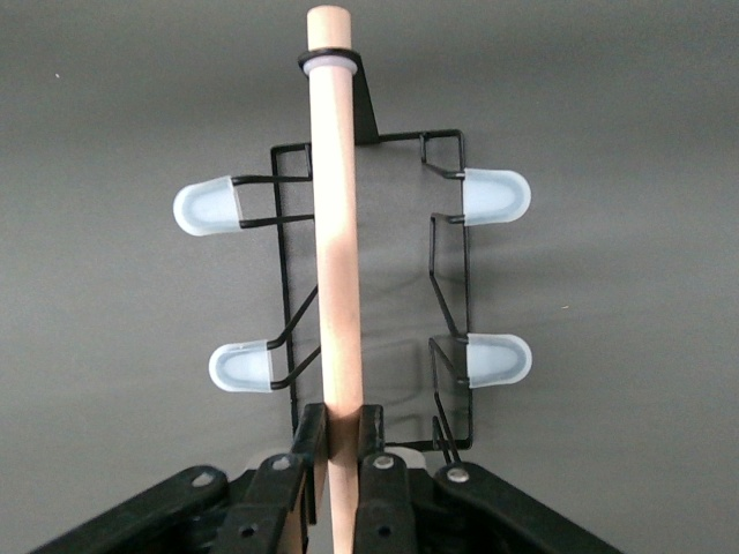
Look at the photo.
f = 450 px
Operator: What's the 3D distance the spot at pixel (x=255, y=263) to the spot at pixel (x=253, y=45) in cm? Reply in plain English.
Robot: Estimated: 15.1 cm.
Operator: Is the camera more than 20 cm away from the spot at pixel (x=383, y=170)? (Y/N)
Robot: Y
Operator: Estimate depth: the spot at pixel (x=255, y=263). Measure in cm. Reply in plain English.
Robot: About 32.5 cm from the camera.
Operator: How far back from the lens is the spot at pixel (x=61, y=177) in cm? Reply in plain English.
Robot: Somewhere near 32.4 cm.
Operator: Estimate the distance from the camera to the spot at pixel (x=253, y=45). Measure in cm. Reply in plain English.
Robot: The spot at pixel (x=253, y=45) sits about 30.7 cm away.
